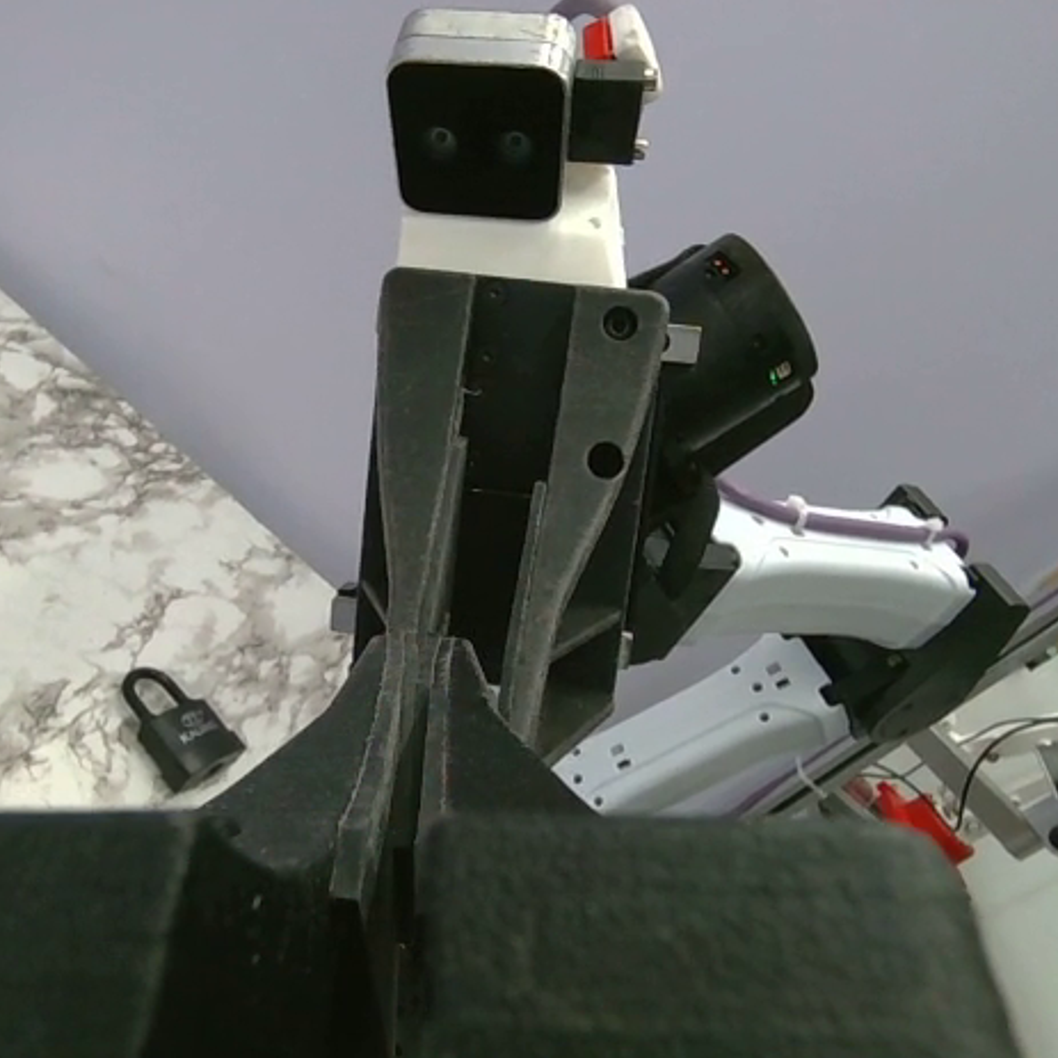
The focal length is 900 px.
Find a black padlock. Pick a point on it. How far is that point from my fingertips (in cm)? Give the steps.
Where the fingertips would meet: pixel (424, 659), depth ≈ 14.9 cm
Black padlock: pixel (183, 720), depth ≈ 58.6 cm
Forward = object depth - fingertip depth = 58.6 - 14.9 = 43.7 cm
Right of the fingertips ≈ -17.7 cm
Down from the fingertips ≈ 9.6 cm
Total distance = √(forward² + right² + down²) = √(43.7² + (-17.7)² + 9.6²) = 48.1 cm
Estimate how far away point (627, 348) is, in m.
0.199
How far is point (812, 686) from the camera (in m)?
0.517
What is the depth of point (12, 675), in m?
0.550
